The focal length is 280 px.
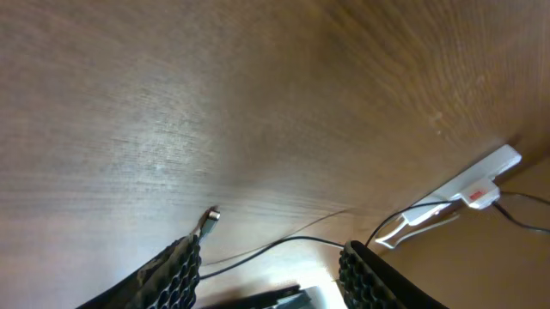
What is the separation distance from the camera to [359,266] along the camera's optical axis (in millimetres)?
82

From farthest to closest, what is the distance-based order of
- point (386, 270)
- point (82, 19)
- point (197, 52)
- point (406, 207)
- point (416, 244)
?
point (416, 244), point (406, 207), point (197, 52), point (82, 19), point (386, 270)

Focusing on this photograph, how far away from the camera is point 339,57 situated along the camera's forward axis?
0.514 ft

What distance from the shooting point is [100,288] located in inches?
10.46

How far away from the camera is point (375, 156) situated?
0.914 ft

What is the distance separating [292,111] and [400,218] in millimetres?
467

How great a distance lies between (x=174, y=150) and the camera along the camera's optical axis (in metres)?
0.162

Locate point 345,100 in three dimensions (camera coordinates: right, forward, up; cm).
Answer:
(4.8, 19.0, 3.7)

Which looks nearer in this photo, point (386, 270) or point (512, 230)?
point (386, 270)

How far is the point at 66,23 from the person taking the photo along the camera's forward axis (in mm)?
95

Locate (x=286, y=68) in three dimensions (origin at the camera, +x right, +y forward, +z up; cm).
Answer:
(0.6, 14.8, 4.6)

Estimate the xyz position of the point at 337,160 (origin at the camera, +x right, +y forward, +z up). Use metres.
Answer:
(0.056, 0.253, -0.005)

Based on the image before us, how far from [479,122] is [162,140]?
0.344 metres

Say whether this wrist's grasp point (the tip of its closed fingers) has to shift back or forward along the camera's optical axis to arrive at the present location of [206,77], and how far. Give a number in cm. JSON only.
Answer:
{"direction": "forward", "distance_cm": 3.8}

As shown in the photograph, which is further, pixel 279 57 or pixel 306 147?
pixel 306 147

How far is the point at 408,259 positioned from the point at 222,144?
0.891 m

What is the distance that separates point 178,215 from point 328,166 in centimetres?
13.5

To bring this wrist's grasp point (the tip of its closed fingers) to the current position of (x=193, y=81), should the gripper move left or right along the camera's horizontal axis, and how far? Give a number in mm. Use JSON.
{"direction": "left", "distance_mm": 38}

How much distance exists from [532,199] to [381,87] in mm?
786

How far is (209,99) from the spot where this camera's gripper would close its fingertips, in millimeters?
86

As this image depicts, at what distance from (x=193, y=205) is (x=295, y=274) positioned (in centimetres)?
43.1

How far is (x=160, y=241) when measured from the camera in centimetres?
23.9

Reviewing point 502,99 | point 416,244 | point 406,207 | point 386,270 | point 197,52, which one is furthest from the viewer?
point 416,244

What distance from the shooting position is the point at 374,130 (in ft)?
0.776

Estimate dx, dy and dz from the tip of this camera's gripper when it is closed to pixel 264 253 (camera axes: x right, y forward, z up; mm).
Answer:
(-15, 287, -101)

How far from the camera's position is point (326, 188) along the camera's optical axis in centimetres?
29.1

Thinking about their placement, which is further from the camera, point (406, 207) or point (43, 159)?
point (406, 207)
